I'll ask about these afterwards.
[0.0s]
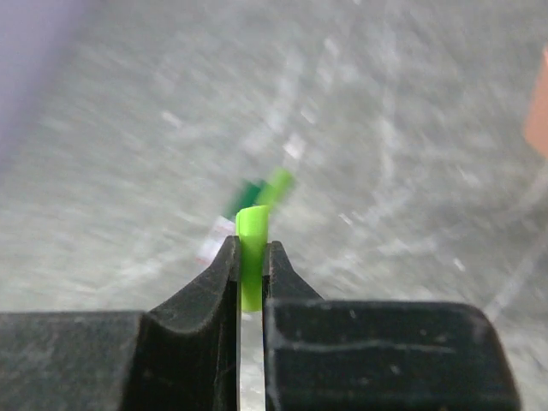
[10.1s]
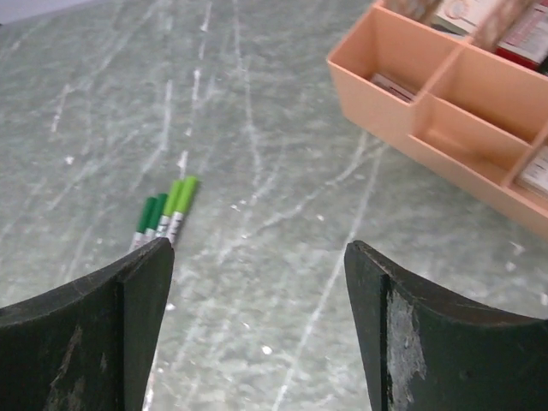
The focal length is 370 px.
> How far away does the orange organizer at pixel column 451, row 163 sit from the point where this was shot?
297 millimetres.
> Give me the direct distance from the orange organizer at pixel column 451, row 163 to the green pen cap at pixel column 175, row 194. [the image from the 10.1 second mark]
276 millimetres.
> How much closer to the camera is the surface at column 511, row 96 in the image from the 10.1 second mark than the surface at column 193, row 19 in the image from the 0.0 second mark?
237 millimetres.
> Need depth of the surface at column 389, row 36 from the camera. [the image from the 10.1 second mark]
317 millimetres.
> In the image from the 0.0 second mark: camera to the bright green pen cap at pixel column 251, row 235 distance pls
135 millimetres.
